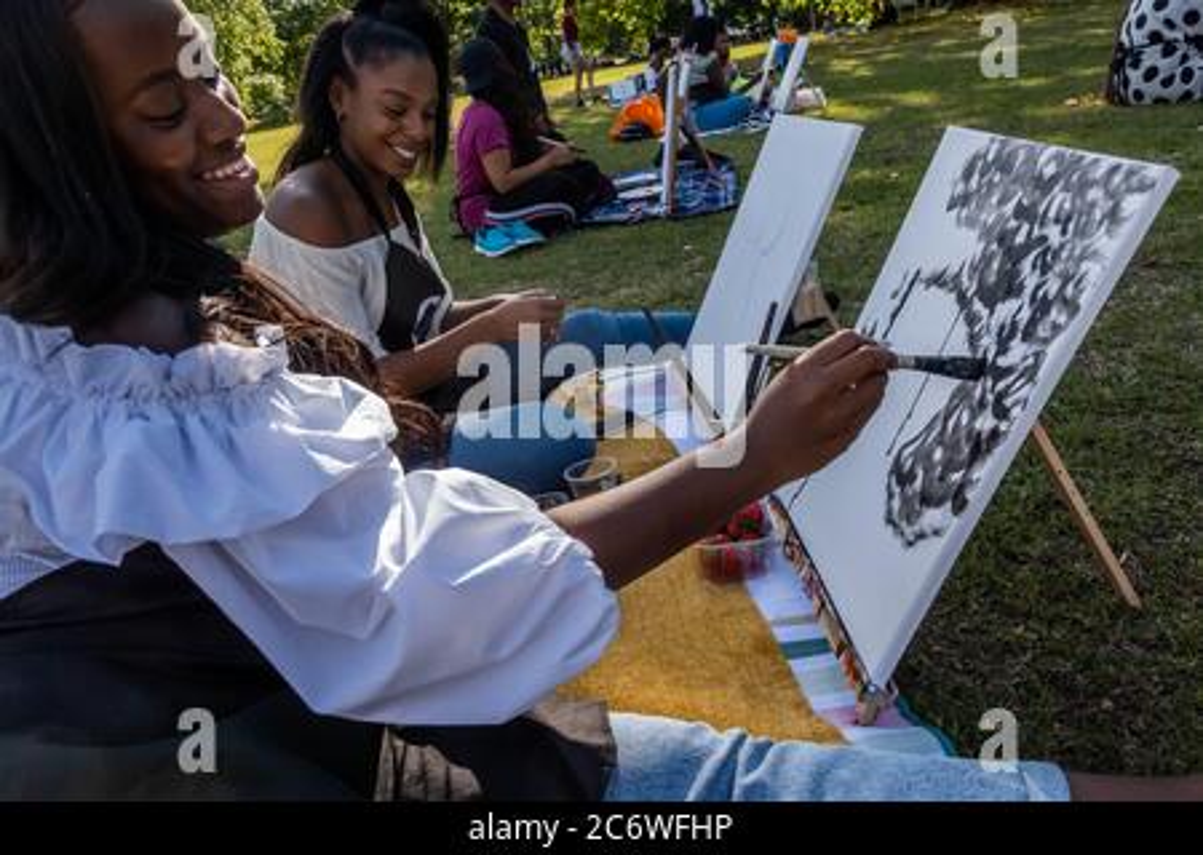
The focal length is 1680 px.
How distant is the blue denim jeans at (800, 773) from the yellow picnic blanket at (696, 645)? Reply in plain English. I'd say 57 cm.
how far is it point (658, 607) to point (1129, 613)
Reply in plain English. 61 cm or so.
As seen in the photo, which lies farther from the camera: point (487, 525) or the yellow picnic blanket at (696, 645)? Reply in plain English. The yellow picnic blanket at (696, 645) is farther.
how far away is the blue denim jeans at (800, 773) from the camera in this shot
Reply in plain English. Estimated at 153 cm.
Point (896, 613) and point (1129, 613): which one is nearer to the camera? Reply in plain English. Point (896, 613) is nearer the lens.
